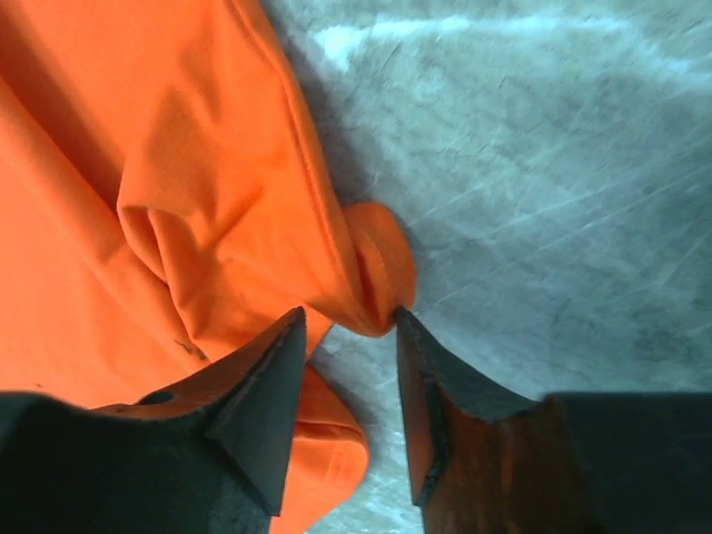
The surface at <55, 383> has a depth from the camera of 25.7 centimetres.
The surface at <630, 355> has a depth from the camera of 16.0 centimetres.
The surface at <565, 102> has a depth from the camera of 12.4 centimetres.
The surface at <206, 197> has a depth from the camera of 15.3 centimetres.
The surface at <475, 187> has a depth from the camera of 14.3 centimetres.
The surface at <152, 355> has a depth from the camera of 21.8 centimetres.
